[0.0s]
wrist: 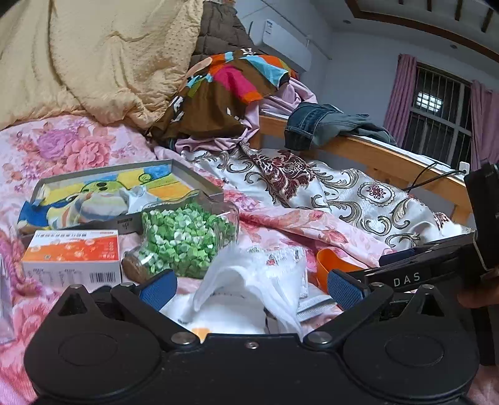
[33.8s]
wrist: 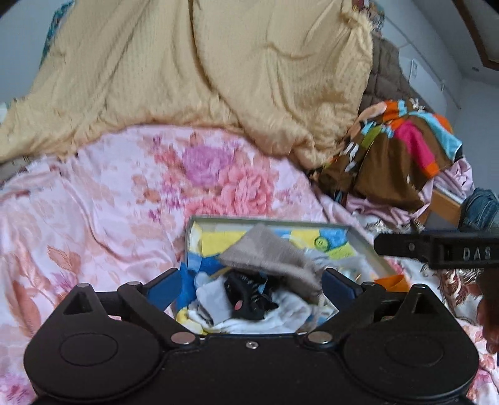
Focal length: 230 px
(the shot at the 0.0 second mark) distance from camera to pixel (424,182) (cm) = 43.9
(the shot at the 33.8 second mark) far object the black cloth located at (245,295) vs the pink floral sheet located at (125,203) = pink floral sheet
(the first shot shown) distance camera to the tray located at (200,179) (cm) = 48.4
